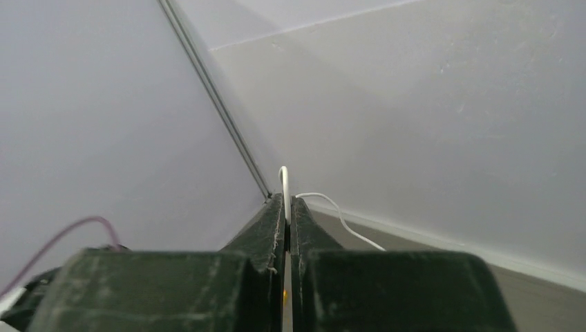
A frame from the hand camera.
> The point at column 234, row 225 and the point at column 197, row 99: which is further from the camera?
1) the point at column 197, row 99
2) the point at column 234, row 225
2
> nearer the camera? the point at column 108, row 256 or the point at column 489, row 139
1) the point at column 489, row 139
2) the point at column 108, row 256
2
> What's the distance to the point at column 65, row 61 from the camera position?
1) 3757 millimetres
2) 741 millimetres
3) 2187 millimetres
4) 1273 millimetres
2
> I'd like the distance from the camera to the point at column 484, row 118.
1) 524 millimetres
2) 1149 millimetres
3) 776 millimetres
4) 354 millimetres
1
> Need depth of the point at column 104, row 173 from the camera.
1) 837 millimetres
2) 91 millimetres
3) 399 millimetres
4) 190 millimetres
1
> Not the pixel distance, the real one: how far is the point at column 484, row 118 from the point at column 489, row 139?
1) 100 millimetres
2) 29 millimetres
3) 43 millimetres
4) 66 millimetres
3
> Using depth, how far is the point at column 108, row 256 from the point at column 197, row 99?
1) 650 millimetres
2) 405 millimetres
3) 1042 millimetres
3
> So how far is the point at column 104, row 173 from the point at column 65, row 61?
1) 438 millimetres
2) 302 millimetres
2
